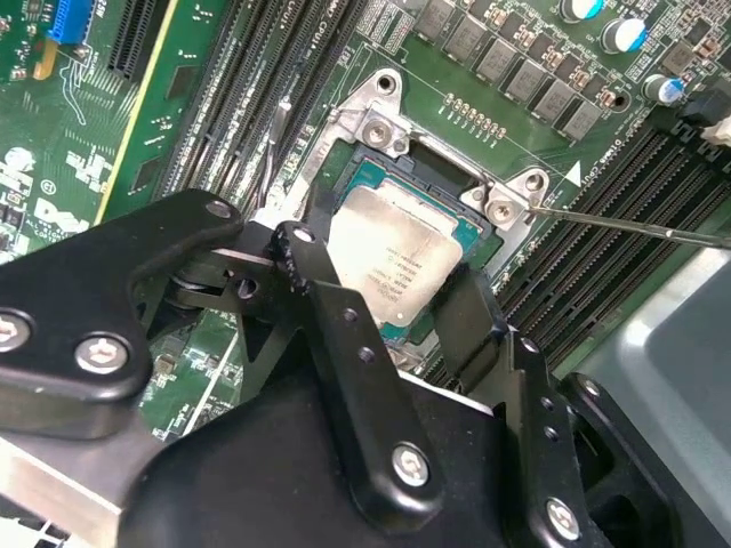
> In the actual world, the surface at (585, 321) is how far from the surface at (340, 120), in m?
0.114 metres
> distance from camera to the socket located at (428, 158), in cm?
14.4 centimetres
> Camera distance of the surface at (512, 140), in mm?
141 millimetres
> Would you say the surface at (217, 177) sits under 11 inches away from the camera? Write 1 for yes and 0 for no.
1
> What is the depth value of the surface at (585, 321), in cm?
16.7 centimetres
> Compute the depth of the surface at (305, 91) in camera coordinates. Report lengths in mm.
136 millimetres
